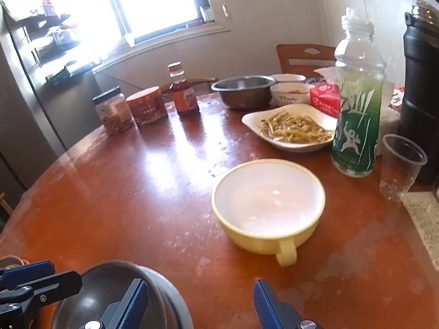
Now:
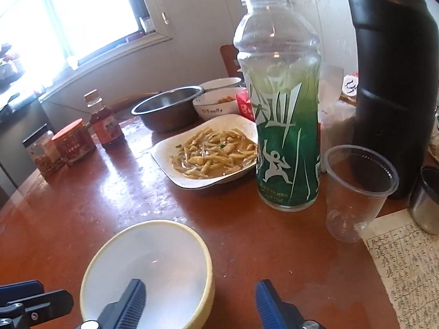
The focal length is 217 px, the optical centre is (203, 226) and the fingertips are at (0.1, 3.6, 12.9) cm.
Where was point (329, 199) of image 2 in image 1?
[383, 171]
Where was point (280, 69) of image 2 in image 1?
[357, 78]
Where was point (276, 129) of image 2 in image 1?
[355, 116]
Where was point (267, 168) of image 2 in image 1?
[344, 141]
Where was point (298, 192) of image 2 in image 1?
[362, 162]
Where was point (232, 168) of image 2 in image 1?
[311, 142]
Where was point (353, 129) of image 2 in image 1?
[398, 129]
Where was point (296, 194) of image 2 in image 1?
[361, 163]
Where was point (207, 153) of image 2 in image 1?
[289, 128]
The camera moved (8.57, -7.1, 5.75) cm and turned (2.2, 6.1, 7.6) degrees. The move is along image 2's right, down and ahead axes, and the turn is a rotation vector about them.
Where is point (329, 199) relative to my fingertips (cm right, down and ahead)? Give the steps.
Same point in image 1: (383, 171)
Lens distortion: too large to triangulate
Depth by eye ≈ 16.5 cm
Right of the camera ≈ 11.0 cm
Down from the camera ≈ -2.4 cm
Offset = (right, down, depth) - fingertips = (11.0, -2.4, 16.5) - (0.1, 3.6, 12.9) = (10.9, -6.0, 3.6) cm
If I closed now, would that point be between the fingertips? no
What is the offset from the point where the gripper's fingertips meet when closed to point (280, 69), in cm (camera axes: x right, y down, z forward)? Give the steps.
Same point in image 1: (357, 78)
Lens distortion: too large to triangulate
Depth by eye ≈ 11.3 cm
Right of the camera ≈ 5.3 cm
Down from the camera ≈ -10.8 cm
Offset = (right, down, depth) - fingertips = (5.3, -10.8, 11.3) - (0.1, 3.6, 12.9) = (5.2, -14.4, -1.6) cm
If I closed now, would that point be between the fingertips? no
